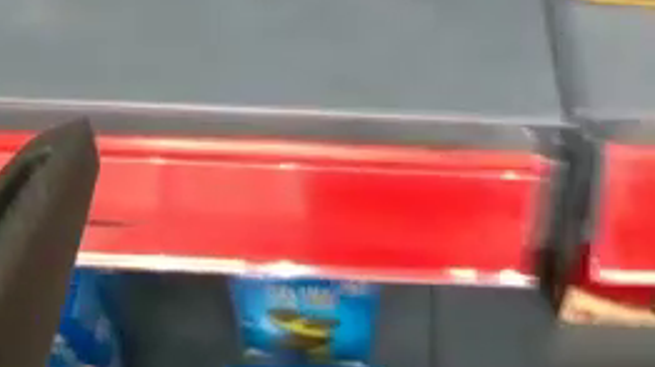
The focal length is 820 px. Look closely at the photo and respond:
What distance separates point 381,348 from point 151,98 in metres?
0.46

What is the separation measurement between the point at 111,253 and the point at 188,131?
4.6 cm

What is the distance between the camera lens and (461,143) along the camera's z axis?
224mm

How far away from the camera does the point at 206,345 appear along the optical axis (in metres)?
0.65

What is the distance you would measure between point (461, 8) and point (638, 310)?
1.537ft

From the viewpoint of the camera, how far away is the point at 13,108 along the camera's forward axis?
0.23m

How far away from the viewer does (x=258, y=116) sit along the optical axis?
9.06 inches

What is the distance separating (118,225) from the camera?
241 mm

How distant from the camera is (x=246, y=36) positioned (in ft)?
0.82

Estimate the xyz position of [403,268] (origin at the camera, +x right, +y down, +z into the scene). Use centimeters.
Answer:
(2.3, 2.5, 24.1)

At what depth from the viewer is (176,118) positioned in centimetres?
23.1

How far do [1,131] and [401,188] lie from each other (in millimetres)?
114

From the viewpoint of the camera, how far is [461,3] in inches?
10.18

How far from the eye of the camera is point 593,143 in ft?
0.73

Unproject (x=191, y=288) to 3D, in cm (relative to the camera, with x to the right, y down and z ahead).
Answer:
(-11.1, 8.6, 67.5)

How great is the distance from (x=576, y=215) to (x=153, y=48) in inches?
5.30

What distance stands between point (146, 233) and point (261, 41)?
0.220ft

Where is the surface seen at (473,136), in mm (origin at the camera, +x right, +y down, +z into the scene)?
(41, -13, 225)
